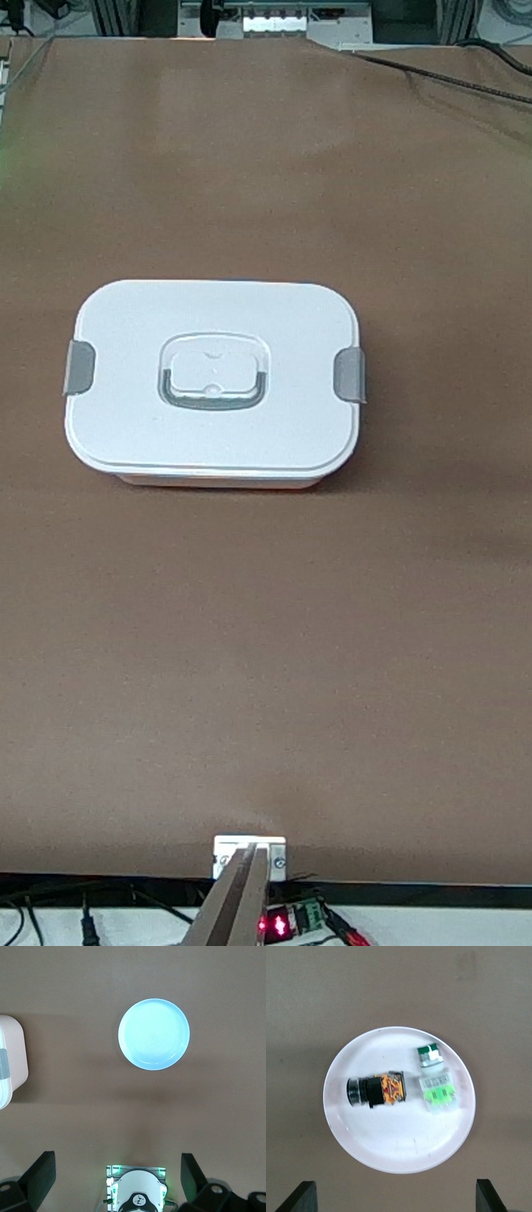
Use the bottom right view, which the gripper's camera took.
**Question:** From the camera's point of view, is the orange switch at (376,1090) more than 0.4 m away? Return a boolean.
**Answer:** false

